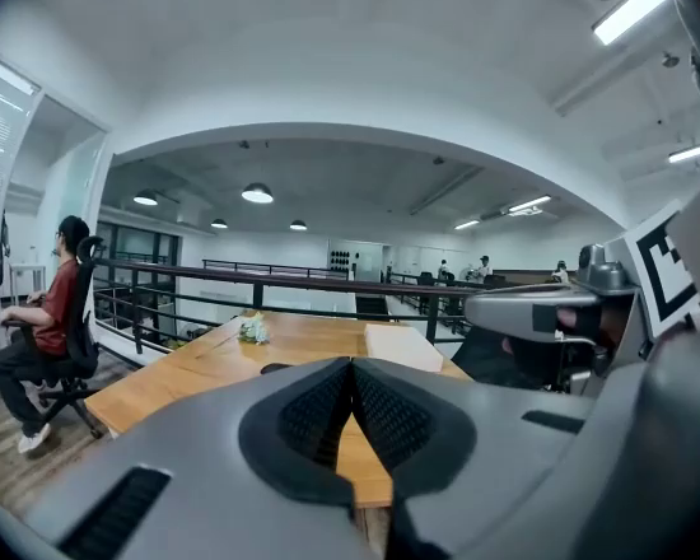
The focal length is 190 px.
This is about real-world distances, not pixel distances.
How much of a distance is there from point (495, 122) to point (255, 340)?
8.027ft

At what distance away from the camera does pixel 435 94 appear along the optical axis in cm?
113.9

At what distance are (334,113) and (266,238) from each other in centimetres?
533.3

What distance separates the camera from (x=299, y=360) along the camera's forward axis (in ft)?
1.994

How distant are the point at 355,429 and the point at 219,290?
626.0 centimetres

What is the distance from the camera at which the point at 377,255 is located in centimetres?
638.6

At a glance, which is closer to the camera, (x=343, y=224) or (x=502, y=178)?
(x=502, y=178)

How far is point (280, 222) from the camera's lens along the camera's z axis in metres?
5.558

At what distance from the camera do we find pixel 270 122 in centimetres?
108.4

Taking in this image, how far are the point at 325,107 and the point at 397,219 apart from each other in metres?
5.129

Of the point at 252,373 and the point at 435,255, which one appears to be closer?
the point at 252,373

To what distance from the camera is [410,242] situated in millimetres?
5972

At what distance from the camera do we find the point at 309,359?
0.628m

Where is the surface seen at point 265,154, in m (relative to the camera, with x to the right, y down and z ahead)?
(-1.541, -2.249, 2.896)

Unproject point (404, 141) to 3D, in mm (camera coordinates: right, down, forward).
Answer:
(426, -1072, 1256)

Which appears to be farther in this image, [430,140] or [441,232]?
[441,232]

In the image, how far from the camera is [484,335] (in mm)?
781
